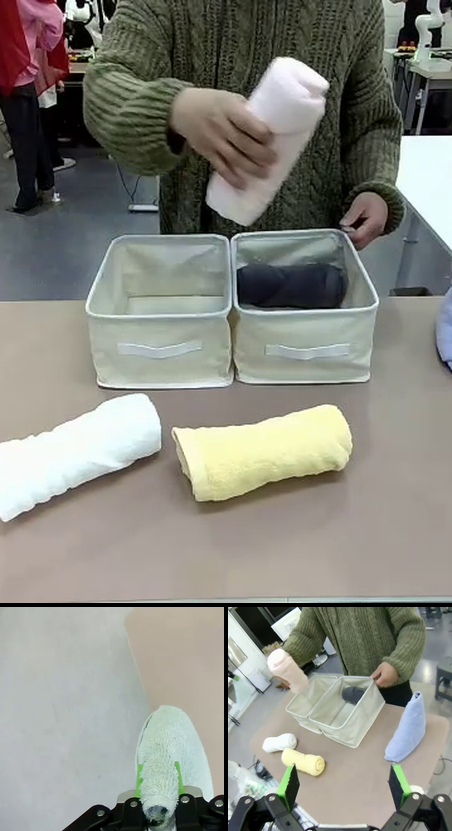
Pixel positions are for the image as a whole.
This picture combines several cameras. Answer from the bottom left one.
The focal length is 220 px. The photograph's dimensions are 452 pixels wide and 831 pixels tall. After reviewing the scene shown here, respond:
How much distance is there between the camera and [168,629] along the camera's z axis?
0.494 m

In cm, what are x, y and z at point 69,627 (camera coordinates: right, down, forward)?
(-30.9, -64.2, 140.9)

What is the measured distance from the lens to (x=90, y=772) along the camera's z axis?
5.147ft

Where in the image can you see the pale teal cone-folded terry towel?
[170,750]

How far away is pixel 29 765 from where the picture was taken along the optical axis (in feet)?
5.518

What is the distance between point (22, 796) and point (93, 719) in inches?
40.40

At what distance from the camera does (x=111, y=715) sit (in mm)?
1461

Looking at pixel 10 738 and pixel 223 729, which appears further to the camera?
pixel 10 738

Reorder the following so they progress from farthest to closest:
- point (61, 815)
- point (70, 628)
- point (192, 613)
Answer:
1. point (61, 815)
2. point (70, 628)
3. point (192, 613)

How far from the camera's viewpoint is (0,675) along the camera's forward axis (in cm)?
158.8

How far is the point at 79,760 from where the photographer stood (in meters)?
1.573

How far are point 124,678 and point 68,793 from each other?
3.286 ft

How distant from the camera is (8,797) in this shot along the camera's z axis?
181.7 cm

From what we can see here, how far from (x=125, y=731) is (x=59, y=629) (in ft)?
2.815

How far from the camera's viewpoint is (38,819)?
1.806 metres

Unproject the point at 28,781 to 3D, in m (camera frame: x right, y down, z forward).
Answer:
(-0.727, 0.530, 1.720)

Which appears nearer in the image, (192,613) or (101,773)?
(192,613)

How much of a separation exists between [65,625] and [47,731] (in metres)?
0.783
